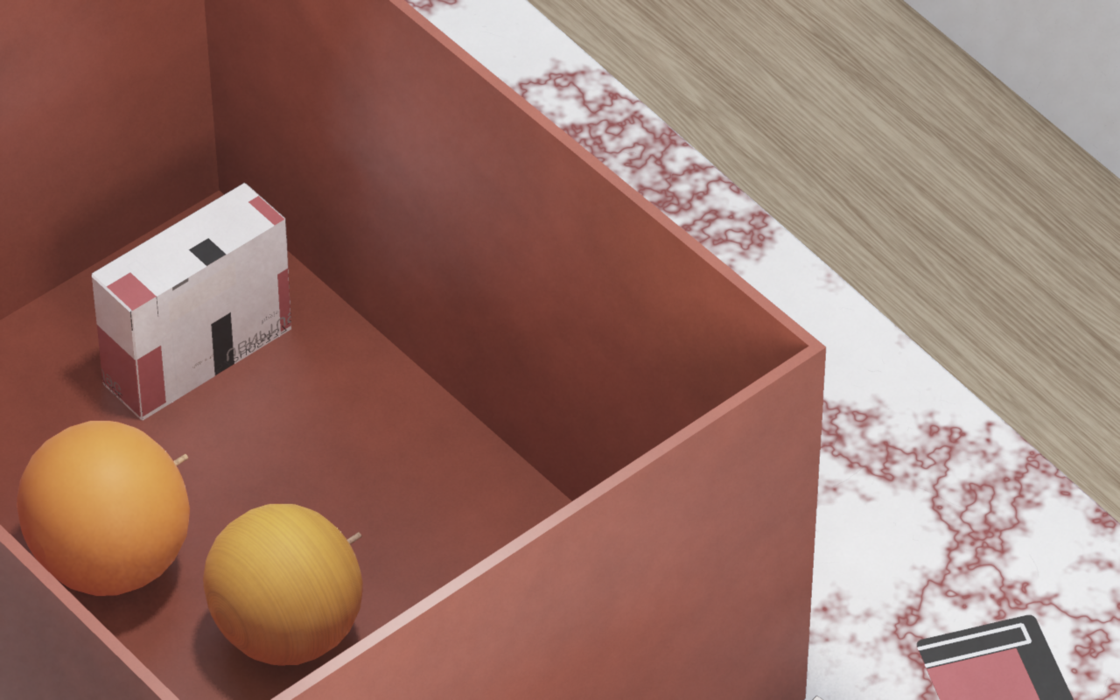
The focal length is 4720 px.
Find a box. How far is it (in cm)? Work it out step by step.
Pixel: (192, 301)
Opposite edges: (101, 356), (286, 245)
Apparent size = √((286 - 101)² + (356 - 245)²) = 216 px
True size ≈ 9.5 cm
Depth = focal length × true size / apparent size = 4720 × 9.5 / 216 = 207.6 cm
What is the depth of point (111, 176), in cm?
212.6
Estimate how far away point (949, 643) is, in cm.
200.8
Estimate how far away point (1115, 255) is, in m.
3.455
